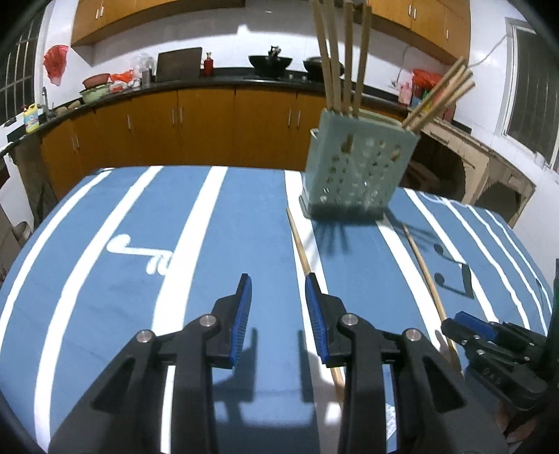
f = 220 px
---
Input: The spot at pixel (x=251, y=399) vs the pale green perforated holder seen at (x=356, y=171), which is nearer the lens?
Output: spot at pixel (x=251, y=399)
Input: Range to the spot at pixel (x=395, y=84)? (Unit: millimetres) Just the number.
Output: 1463
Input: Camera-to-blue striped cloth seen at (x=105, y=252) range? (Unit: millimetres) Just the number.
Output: 194
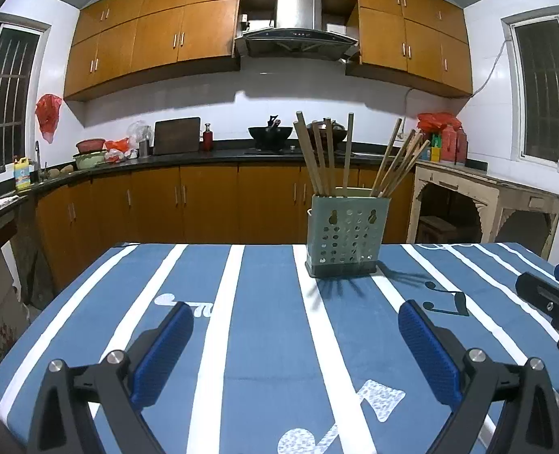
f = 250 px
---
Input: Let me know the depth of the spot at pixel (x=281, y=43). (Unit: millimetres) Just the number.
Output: 1435
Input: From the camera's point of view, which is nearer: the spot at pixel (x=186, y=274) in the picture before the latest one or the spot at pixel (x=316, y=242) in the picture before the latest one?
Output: spot at pixel (x=186, y=274) in the picture before the latest one
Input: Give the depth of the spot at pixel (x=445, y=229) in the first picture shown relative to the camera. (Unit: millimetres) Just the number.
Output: 313
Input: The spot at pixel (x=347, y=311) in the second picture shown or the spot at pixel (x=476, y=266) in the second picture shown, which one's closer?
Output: spot at pixel (x=347, y=311) in the second picture shown
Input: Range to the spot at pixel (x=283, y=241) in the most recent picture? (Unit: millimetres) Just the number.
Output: 1662
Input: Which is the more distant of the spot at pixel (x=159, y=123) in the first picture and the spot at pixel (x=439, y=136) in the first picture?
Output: spot at pixel (x=159, y=123) in the first picture
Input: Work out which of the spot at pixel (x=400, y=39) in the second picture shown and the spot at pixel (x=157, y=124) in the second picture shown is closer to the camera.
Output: spot at pixel (x=400, y=39) in the second picture shown
